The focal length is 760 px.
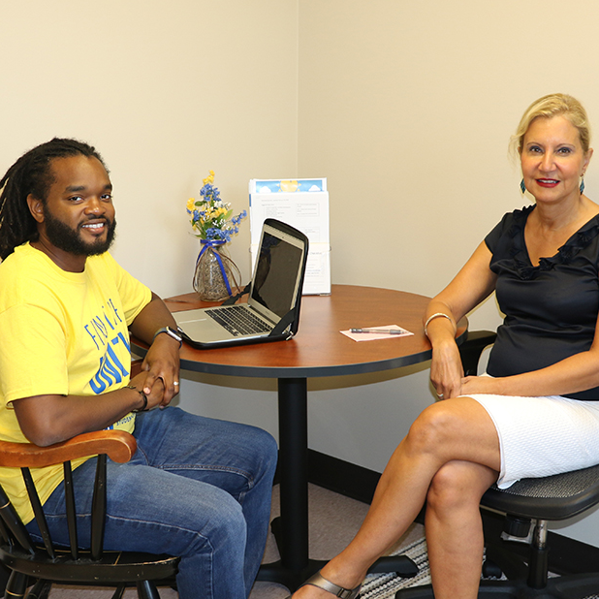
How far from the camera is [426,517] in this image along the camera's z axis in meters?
1.81

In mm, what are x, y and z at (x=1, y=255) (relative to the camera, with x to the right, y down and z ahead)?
(-710, -105, 1819)

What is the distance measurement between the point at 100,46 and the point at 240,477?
1.41 m

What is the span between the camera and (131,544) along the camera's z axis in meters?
1.62

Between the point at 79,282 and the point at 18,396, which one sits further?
the point at 79,282

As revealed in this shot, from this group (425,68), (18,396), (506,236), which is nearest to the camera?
(18,396)

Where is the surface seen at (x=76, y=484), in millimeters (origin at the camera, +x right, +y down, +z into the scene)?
(-494, 409, 1671)

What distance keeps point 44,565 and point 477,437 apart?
39.5 inches

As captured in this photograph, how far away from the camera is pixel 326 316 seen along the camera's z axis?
235 centimetres

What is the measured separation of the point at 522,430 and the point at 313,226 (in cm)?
109

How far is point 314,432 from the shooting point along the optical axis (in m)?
3.16

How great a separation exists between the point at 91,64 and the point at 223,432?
122 centimetres

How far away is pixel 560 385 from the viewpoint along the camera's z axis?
187 centimetres

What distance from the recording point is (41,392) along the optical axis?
151cm

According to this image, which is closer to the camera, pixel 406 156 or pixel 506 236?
pixel 506 236

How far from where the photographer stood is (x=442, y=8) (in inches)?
101

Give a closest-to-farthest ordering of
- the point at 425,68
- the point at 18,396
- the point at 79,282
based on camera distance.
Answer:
the point at 18,396
the point at 79,282
the point at 425,68

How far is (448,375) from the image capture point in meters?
1.94

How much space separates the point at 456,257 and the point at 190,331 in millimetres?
1015

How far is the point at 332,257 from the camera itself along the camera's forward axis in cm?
305

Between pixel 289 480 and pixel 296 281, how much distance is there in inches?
25.0

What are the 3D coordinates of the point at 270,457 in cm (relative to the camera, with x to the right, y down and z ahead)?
(-8, 42, 200)
